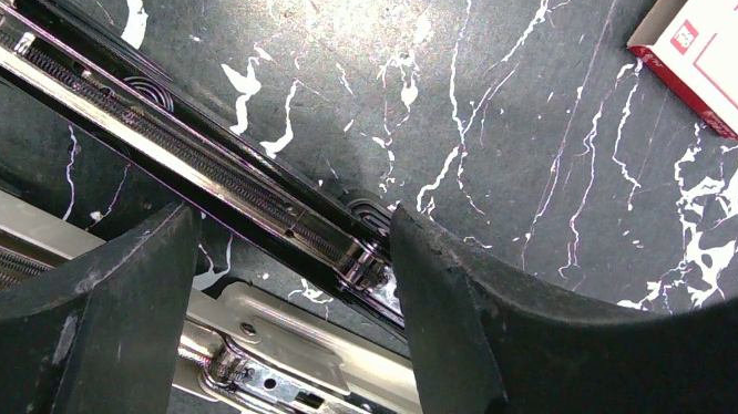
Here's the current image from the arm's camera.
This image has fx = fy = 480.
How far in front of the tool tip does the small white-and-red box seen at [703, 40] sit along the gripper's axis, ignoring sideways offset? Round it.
6cm
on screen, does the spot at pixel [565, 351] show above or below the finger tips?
below
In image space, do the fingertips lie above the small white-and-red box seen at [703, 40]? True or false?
false
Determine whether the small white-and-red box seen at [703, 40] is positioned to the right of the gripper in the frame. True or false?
true
